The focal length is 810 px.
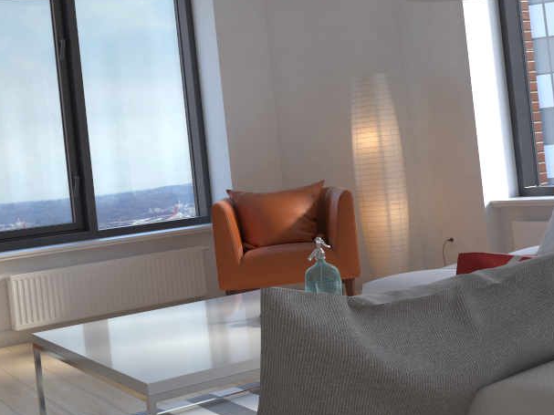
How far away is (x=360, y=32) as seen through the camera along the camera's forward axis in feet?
19.8

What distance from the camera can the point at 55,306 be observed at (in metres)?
5.31

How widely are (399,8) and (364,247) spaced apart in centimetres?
179

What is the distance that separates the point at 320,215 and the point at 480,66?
58.4 inches

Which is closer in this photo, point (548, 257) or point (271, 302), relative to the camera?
point (271, 302)

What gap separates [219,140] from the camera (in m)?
6.08

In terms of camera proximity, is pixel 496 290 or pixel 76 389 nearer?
pixel 496 290

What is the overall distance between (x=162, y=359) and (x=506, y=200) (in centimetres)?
360

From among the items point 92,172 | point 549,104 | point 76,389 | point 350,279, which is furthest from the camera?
point 92,172

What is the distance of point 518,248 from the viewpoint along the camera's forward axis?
5352mm

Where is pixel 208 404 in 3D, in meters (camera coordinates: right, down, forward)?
(-0.29, 0.82, 3.42)

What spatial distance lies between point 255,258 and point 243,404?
5.41 ft

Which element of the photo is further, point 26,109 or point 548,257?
point 26,109

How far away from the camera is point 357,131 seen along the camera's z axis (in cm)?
561

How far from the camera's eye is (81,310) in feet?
17.7

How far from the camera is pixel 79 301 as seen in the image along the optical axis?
17.7 ft

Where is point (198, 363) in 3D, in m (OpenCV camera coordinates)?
(-0.22, 0.44, 2.30)

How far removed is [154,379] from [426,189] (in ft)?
13.4

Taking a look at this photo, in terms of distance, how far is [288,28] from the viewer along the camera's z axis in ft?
20.2

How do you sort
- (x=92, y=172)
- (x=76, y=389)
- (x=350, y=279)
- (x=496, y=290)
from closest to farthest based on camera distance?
(x=496, y=290) < (x=76, y=389) < (x=350, y=279) < (x=92, y=172)

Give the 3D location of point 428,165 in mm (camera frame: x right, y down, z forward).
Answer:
(1090, -305, 5888)

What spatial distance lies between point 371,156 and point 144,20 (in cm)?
207

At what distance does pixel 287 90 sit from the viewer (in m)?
6.18
